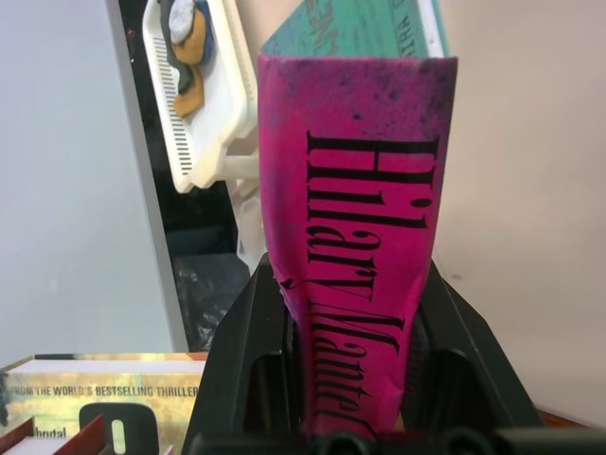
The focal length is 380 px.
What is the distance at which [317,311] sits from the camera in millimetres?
66

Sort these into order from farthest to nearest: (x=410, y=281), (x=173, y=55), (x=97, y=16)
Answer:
(x=97, y=16)
(x=173, y=55)
(x=410, y=281)

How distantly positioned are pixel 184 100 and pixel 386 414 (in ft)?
2.12

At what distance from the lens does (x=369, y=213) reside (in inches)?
2.29

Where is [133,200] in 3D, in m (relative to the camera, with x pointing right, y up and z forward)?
(-0.331, 0.059, 0.728)

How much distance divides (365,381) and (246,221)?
1.846 feet

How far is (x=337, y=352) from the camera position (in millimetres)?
70

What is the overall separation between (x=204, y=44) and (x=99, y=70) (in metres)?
0.33

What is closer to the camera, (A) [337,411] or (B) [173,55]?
(A) [337,411]

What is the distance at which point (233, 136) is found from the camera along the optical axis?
0.45 meters

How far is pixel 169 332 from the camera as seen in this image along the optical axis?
73.3 cm

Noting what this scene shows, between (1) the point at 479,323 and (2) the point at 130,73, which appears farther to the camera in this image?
(2) the point at 130,73

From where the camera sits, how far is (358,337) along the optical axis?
6.7cm

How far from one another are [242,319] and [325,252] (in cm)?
2.0

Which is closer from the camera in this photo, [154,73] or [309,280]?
[309,280]

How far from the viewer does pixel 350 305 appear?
0.211 ft

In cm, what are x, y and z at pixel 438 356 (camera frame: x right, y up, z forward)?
(2.2, -2.1, 6.0)

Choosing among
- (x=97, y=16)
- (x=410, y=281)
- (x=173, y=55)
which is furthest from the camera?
(x=97, y=16)

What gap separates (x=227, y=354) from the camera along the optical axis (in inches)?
2.38

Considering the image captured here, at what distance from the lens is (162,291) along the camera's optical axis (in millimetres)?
735

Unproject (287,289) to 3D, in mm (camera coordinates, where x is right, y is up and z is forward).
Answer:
(-3, -10, 65)

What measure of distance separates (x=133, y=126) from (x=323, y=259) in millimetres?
801
